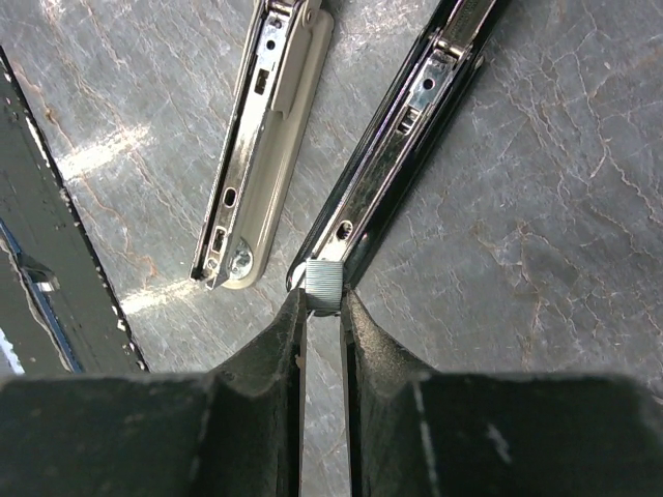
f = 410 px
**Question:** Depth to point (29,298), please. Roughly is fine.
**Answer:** About 29 centimetres from the camera.

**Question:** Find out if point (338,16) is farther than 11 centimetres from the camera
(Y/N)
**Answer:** Y

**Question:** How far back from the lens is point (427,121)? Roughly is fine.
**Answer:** Around 16 centimetres.

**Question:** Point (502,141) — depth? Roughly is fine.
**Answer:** Looks like 18 centimetres.

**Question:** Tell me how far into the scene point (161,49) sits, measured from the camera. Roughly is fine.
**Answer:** Close to 21 centimetres.

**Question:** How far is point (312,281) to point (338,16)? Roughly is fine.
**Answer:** I get 13 centimetres.

